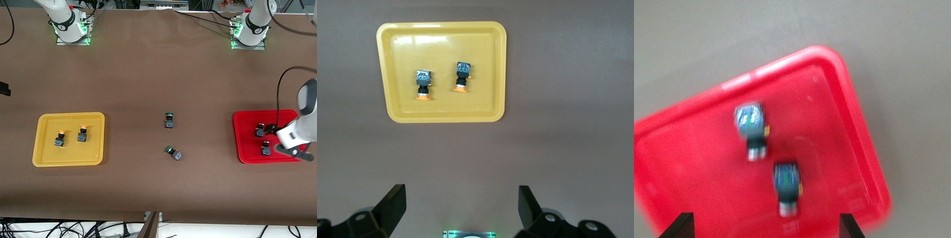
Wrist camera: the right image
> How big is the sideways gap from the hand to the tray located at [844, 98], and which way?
right by 89mm
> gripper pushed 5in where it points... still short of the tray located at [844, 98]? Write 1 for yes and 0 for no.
1
